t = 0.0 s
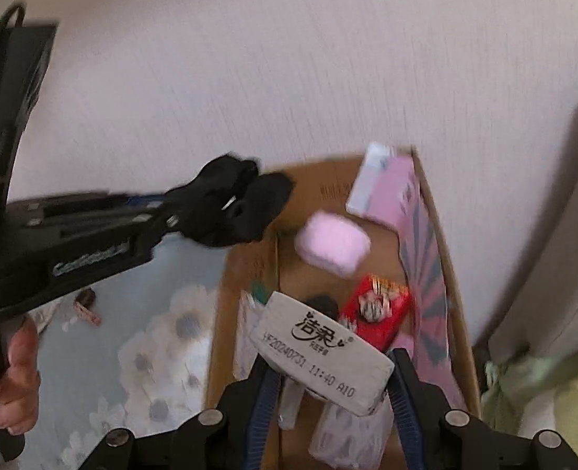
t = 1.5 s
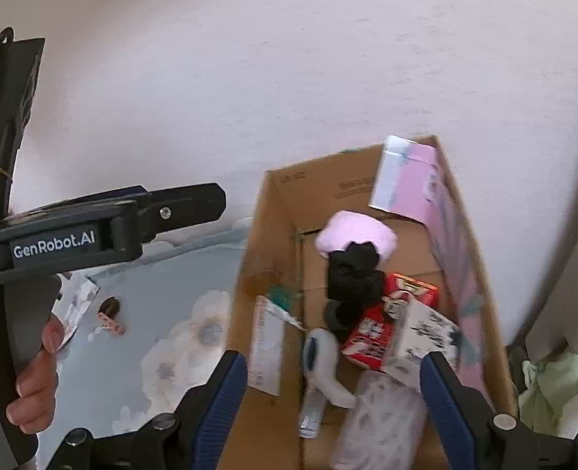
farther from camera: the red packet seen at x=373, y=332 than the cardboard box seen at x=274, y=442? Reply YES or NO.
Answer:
YES
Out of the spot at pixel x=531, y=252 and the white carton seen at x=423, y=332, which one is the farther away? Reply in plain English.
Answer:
Of the two, the spot at pixel x=531, y=252 and the white carton seen at x=423, y=332, the farther is the spot at pixel x=531, y=252.
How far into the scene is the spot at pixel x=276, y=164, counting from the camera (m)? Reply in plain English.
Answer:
Along the camera's viewing axis, the spot at pixel x=276, y=164 is 0.336 meters out.
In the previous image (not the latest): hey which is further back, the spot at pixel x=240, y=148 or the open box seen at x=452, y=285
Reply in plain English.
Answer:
Comparing how far the spot at pixel x=240, y=148 and the open box seen at x=452, y=285 are from the camera, the farther is the spot at pixel x=240, y=148.
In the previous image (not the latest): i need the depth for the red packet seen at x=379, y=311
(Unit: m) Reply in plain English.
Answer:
The distance from the camera to the red packet seen at x=379, y=311 is 0.269 meters.
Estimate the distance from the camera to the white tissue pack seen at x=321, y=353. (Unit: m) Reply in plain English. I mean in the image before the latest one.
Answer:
The white tissue pack seen at x=321, y=353 is at a depth of 0.097 meters.
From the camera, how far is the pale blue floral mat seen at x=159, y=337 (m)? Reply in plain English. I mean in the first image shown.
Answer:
The photo places the pale blue floral mat seen at x=159, y=337 at a depth of 0.345 meters.
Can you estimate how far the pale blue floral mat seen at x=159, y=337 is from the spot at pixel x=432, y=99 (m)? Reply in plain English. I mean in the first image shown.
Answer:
The distance of the spot at pixel x=432, y=99 from the pale blue floral mat seen at x=159, y=337 is about 0.380 meters.
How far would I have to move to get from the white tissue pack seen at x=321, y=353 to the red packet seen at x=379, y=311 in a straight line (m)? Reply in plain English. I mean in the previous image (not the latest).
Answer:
Between the white tissue pack seen at x=321, y=353 and the red packet seen at x=379, y=311, the distance is 0.188 meters.
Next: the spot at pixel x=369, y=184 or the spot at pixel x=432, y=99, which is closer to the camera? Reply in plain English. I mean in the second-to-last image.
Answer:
In the depth comparison of the spot at pixel x=369, y=184 and the spot at pixel x=432, y=99, the closer one is the spot at pixel x=432, y=99.
